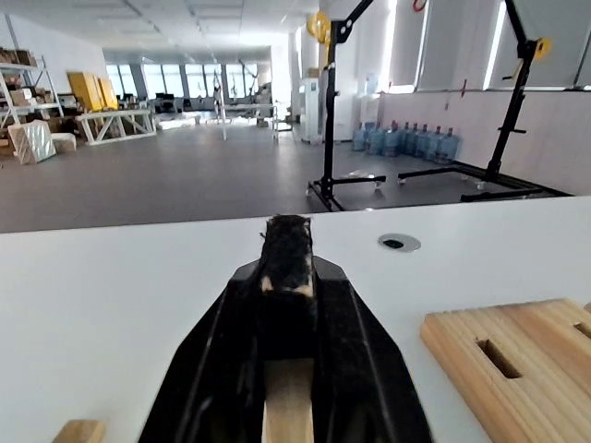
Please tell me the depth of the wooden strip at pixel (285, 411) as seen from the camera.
Approximately 7.5 centimetres
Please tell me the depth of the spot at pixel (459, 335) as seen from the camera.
Approximately 22.0 centimetres
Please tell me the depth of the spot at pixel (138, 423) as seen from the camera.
Approximately 19.3 centimetres
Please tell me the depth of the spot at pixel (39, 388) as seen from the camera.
Approximately 21.5 centimetres
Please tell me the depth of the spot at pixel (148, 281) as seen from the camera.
Approximately 33.6 centimetres
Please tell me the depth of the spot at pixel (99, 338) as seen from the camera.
Approximately 25.9 centimetres
